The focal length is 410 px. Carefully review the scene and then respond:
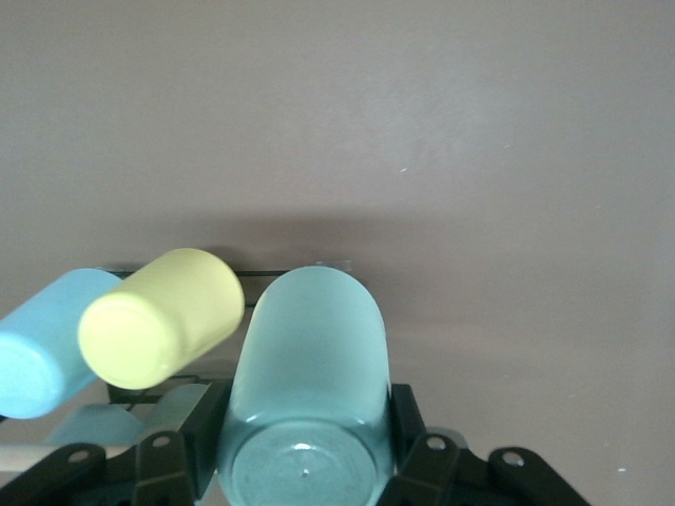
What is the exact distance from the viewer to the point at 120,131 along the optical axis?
350mm

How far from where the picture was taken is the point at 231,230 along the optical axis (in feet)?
1.20

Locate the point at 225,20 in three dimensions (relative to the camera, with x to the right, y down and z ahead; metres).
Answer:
(-0.094, -0.191, 0.330)

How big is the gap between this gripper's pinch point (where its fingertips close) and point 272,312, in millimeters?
43

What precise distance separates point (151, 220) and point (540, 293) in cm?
35.8

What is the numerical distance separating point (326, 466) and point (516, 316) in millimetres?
299

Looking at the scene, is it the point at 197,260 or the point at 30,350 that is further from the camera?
the point at 197,260

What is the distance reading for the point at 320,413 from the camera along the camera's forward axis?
0.12 m

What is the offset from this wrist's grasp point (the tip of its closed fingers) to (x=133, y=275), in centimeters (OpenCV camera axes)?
(-11.2, -4.7, 7.8)

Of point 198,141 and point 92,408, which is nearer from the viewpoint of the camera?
point 92,408

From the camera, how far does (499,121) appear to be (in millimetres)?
340

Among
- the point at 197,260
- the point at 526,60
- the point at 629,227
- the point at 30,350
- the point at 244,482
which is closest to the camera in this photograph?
the point at 244,482

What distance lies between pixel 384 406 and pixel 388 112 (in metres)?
0.27

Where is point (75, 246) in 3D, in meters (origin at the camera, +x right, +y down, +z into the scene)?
(-0.243, -0.008, 0.372)

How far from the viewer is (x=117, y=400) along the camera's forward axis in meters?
0.37

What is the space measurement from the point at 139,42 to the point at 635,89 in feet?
1.35

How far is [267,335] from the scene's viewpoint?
0.17 meters

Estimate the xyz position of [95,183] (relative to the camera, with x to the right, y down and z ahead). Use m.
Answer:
(-0.218, -0.063, 0.360)

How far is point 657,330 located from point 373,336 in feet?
1.13

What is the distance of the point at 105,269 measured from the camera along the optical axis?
1.234ft

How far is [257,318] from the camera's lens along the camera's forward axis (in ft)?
0.61

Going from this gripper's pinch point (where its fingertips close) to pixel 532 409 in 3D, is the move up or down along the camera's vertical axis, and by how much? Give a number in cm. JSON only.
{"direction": "down", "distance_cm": 9.1}

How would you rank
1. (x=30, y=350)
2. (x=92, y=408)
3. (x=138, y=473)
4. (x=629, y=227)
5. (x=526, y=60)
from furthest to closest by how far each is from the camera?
(x=629, y=227) > (x=526, y=60) > (x=92, y=408) > (x=30, y=350) > (x=138, y=473)

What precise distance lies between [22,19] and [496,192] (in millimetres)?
420

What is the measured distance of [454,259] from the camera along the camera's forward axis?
1.200ft

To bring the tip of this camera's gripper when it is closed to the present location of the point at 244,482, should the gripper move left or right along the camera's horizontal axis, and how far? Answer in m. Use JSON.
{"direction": "left", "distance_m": 0.019}

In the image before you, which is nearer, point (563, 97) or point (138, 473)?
point (138, 473)
